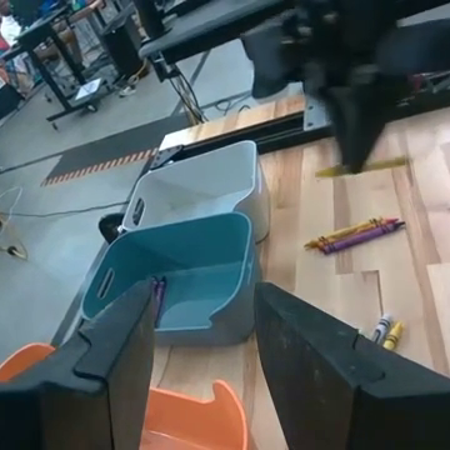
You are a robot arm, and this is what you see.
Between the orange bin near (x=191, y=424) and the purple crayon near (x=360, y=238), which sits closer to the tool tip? The orange bin.
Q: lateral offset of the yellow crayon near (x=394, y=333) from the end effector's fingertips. 0.193 m right.
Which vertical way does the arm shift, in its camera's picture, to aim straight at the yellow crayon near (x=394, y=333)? Down.
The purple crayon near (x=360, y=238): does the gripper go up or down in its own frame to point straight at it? Down.
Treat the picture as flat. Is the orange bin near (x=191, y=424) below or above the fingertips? Below.
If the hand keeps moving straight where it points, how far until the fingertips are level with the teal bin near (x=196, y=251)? 0.391 m.
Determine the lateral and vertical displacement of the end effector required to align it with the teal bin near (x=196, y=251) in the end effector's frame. 0.025 m right / 0.154 m down.
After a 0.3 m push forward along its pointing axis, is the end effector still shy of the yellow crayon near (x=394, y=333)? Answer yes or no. No.
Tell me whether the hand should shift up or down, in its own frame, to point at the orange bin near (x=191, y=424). Down.
